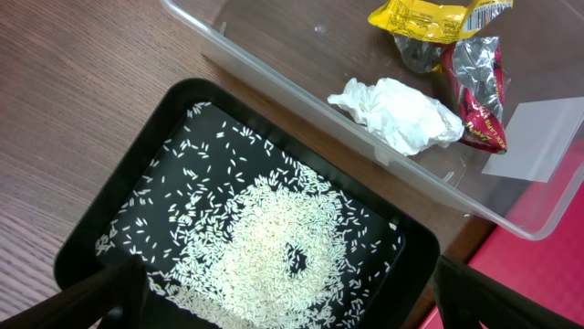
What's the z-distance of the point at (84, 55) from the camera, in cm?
24.4
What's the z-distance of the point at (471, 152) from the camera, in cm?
31.4
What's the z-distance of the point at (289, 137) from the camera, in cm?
25.9
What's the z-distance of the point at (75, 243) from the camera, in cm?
22.0
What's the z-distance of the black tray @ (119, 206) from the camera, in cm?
24.5
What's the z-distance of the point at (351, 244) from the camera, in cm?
28.9
